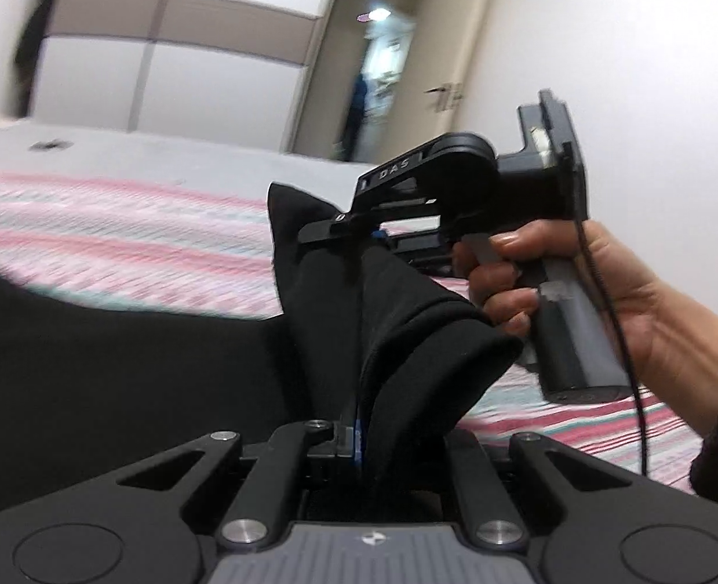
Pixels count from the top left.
Tell me how far it is between the black pants at (97, 362) and the white wardrobe at (183, 26). Use inches.
About 91.9 inches

distance camera the plain wall at (676, 55)
Use inches.
About 43.8 inches

the camera and the open doorway at (381, 66) more than 350 inches apart?
No

Find the depth of the striped bedspread at (97, 240). Use inches.
About 18.0 inches

Determine the distance from the striped bedspread at (97, 240) to the open doorway at (381, 66). Use inches.
About 173.3 inches

How far is the plain wall at (676, 55) from the spot at (610, 383)? Use inches.
About 65.8 inches

What distance separates the spot at (219, 459) from the spot at (426, 543)? Use inches.
About 1.9 inches

